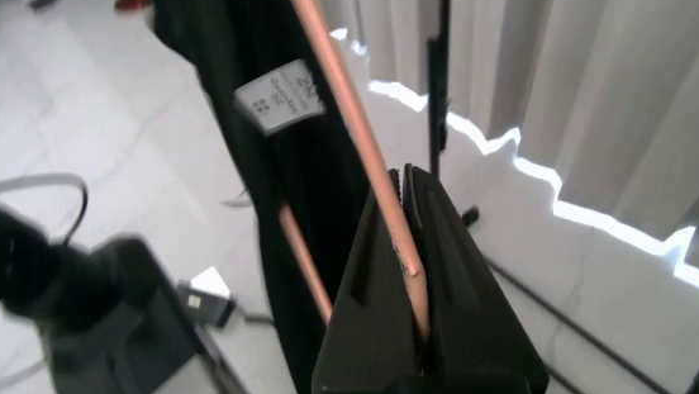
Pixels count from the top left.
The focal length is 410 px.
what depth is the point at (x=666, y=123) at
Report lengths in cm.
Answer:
The camera is 79.8 centimeters from the point at (x=666, y=123).
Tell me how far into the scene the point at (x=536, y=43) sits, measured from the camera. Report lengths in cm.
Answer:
95.4 centimeters, roughly.
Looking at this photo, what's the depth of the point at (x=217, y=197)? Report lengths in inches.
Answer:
It's about 61.6 inches away.
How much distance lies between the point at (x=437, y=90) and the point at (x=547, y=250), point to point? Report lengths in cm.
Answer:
About 71.1 centimeters.
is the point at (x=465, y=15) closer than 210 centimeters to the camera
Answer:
yes
